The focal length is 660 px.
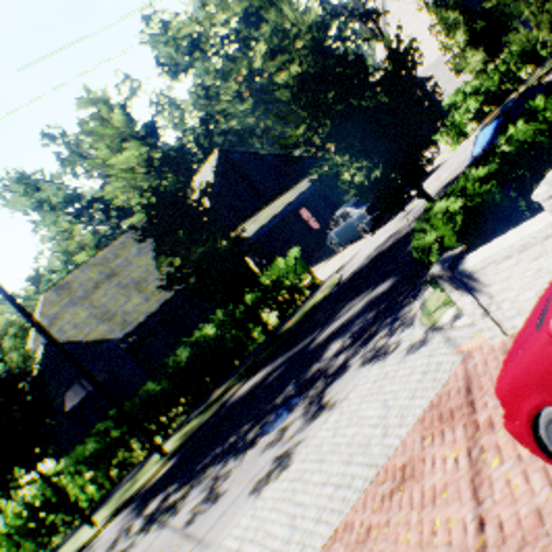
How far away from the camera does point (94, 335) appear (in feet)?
113

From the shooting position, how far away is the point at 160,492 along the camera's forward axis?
17.8m

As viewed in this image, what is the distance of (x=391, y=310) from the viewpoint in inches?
595

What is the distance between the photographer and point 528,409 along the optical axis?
3.90 meters

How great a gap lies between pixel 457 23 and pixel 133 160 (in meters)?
46.6

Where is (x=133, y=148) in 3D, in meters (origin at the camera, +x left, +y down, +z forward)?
(12.97, -12.55, 67.50)

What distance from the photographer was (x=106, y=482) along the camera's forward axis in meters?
24.8

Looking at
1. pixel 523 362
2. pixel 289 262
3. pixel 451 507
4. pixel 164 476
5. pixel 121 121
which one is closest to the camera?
pixel 523 362

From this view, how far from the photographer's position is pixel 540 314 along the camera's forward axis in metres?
3.86

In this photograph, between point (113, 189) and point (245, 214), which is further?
point (113, 189)

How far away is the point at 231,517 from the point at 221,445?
202 inches

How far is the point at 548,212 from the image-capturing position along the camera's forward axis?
21.2 ft

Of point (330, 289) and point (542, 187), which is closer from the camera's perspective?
point (542, 187)

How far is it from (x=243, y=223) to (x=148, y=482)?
18.1 m

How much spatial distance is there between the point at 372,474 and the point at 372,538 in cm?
184

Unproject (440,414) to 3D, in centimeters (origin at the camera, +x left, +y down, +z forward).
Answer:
(-213, 174, 841)

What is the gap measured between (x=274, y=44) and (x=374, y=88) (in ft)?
7.60

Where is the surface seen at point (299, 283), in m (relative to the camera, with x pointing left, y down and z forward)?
(-1.08, 0.21, 26.03)

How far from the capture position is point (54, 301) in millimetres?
37350

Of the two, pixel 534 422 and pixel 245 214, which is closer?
pixel 534 422

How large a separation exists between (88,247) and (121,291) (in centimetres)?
4295

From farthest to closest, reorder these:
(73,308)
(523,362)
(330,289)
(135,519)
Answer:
1. (73,308)
2. (330,289)
3. (135,519)
4. (523,362)

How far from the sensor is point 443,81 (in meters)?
57.7
